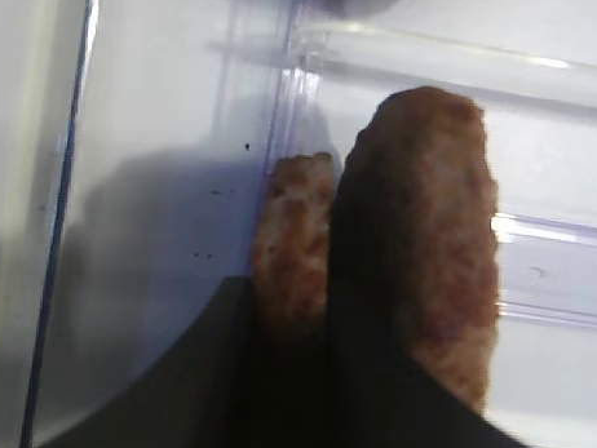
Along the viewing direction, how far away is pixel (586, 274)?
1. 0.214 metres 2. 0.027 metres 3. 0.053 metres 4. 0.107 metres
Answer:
1
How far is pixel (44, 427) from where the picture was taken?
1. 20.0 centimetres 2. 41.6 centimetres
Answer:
1
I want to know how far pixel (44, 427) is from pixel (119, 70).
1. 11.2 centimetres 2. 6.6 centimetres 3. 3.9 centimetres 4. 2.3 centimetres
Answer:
1
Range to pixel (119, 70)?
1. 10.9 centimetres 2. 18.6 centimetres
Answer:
2
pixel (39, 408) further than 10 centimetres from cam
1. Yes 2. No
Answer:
1
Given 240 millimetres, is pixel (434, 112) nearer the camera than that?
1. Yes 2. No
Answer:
1
